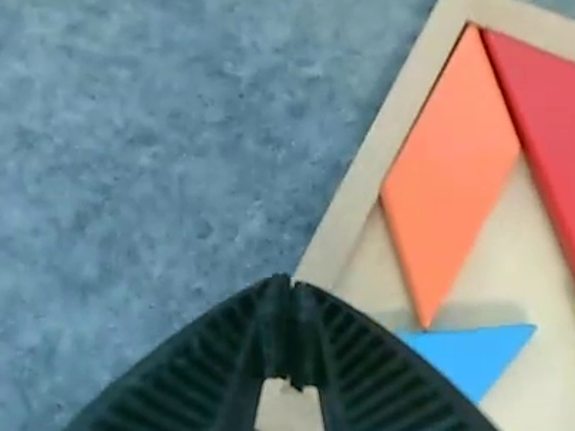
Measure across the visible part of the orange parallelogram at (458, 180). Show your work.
Real span ≈ 2.5 cm
Edges: (401, 151), (495, 200)
Span in the image = √((495 − 401)² + (200 − 151)²) = 106 px
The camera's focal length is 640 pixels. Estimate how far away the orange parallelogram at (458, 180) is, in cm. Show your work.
Distance = focal length × real span / span in the image = 640 × 2.5 / 106 = 15.1 cm
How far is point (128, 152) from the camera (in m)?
0.177
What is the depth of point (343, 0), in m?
0.177
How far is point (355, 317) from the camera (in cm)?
11.0
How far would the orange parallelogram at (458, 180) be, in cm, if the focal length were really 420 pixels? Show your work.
Distance = focal length × real span / span in the image = 420 × 2.5 / 106 = 9.9 cm
